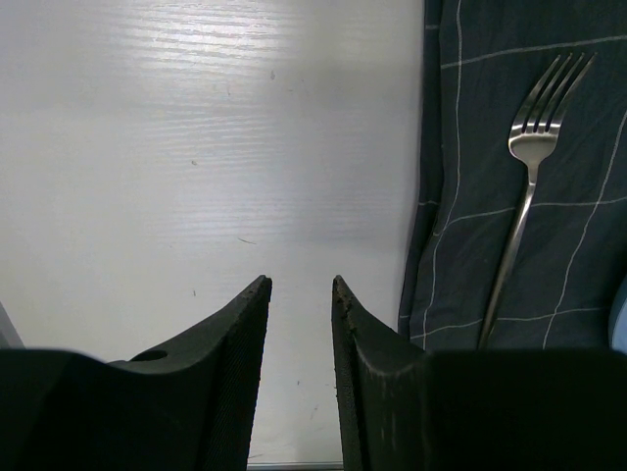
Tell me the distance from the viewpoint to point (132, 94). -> 19.7cm.
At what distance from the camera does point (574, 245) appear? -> 24.0cm.
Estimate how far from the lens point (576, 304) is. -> 26.6cm.
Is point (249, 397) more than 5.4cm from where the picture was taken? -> Yes.
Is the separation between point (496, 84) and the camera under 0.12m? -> No.
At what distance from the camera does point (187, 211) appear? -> 23.0cm.
